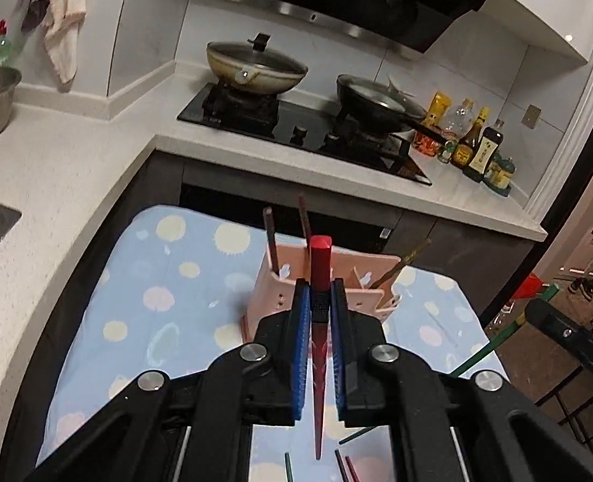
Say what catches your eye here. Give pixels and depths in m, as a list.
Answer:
- white counter [63,185]: 0.451 m
- red chopstick [320,261]: 0.115 m
- blue spotted tablecloth [167,299]: 0.439 m
- pink perforated basket [271,291]: 0.358 m

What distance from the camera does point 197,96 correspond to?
3.048 ft

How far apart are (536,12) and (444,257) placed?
2.893 feet

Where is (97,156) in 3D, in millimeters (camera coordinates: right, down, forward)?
(-384, -148, 543)

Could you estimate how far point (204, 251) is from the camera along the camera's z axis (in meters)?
0.537

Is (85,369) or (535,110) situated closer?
(85,369)

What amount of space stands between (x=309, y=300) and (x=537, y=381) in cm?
212.9

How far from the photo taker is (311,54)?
1.115m

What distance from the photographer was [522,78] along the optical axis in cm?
112.6

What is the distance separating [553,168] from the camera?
955mm

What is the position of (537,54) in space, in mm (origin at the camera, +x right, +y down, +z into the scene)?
(1066, -796, 1022)

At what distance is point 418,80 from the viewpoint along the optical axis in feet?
3.905

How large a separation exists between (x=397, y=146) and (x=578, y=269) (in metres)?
2.918

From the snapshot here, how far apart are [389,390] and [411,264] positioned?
1002 millimetres

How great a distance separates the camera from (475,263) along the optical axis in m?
1.046

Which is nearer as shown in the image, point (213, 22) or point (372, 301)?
point (372, 301)

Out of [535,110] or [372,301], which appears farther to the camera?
[535,110]

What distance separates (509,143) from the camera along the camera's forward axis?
1211 millimetres
